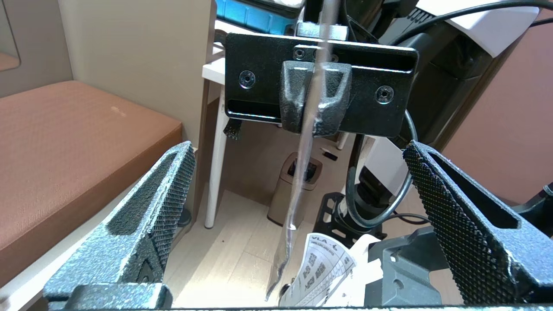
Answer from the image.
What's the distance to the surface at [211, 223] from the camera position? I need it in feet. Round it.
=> 4
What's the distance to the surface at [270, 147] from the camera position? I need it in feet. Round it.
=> 6
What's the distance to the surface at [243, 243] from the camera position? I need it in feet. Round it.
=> 4
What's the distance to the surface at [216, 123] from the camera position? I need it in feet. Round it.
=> 3
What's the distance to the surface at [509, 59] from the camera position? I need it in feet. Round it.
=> 5
